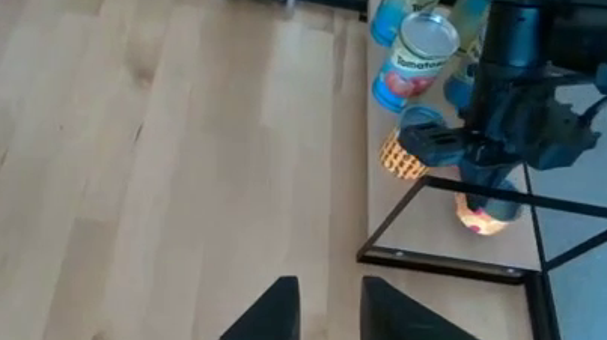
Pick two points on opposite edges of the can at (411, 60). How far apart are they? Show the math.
Physical span: about 6.0 cm
Endpoints: (392, 46), (435, 77)
Span in pixels = sqrt((435 - 392)^2 + (77 - 46)^2) = 53 px
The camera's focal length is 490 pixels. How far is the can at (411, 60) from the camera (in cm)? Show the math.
Depth = focal length * physical span / span in pixels = 490 * 6.0 / 53 = 55.5 cm
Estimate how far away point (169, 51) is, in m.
0.656
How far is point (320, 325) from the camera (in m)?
0.521
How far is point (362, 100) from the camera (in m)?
0.673
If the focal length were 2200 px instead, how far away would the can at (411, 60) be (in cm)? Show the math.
Depth = focal length * physical span / span in pixels = 2200 * 6.0 / 53 = 249.1 cm
